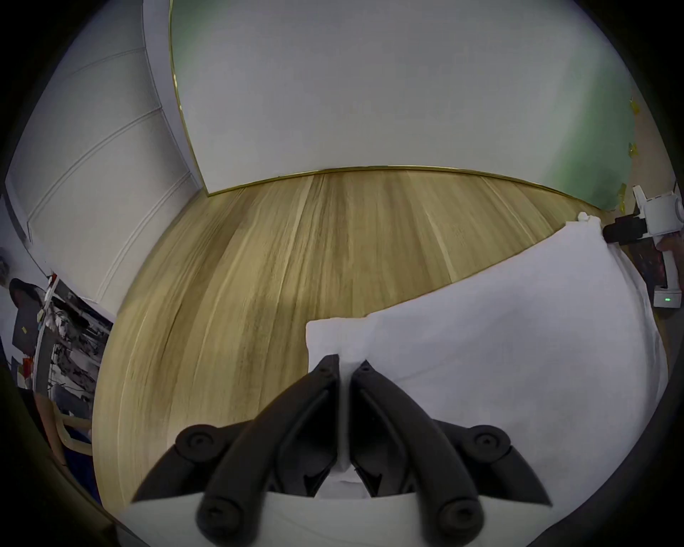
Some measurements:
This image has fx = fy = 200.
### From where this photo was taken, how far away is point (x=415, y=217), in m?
0.203 metres, roughly.

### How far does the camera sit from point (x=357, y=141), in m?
It's about 0.246 metres away.

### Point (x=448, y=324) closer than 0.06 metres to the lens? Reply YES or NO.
NO

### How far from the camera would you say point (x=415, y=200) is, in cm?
That's 22.3 centimetres.

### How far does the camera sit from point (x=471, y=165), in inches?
It's roughly 10.0 inches from the lens.

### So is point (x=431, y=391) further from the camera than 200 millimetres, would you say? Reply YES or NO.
NO

